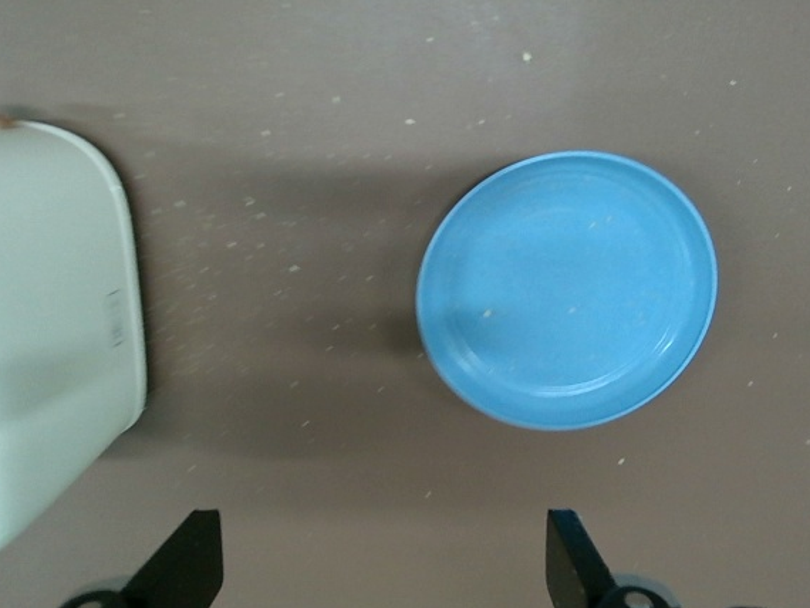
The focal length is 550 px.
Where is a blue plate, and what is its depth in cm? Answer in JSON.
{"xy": [569, 290], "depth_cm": 38.4}
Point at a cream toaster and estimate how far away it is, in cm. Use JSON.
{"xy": [33, 334], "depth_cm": 28.5}
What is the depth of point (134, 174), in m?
0.369
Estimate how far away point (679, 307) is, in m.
0.378
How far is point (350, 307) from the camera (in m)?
0.402
